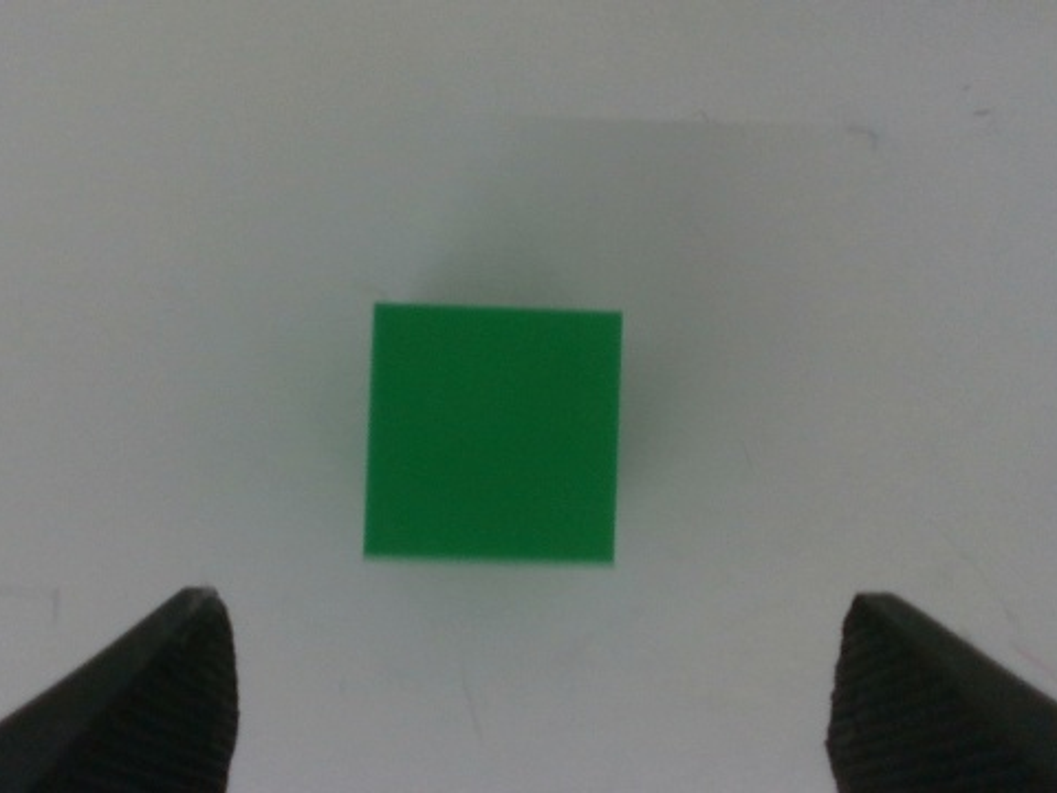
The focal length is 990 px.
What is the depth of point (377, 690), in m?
0.24
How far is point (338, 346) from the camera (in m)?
0.24
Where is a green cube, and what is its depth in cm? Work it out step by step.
Position in the image: (496, 432)
Edge pixels: (488, 560), (497, 307)
Size in pixels = √((497 - 488)² + (560 - 307)²) = 253 px
Real size ≈ 5.0 cm
Distance = focal length × real size / size in pixels = 990 × 5.0 / 253 = 19.6 cm
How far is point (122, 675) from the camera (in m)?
0.09
